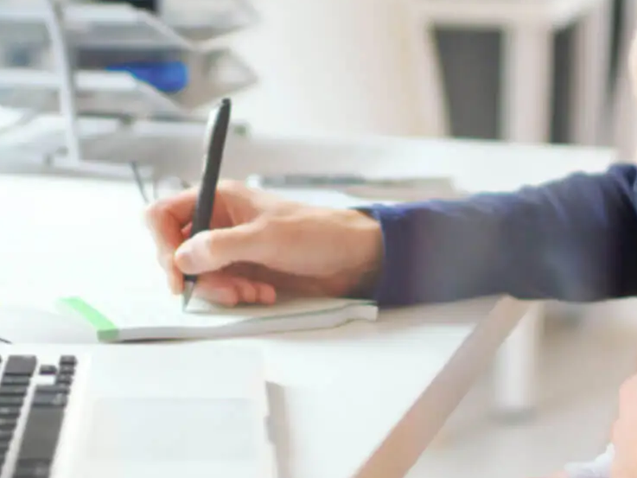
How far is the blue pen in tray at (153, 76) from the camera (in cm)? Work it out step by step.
Opposite edges: (108, 69), (188, 69)
True size ≈ 6.2 cm
Size in pixels = 188 - 108 = 80 px
Focal length ≈ 1250 px
Distance = focal length · true size / size in pixels = 1250 · 6.2 / 80 = 96.9 cm
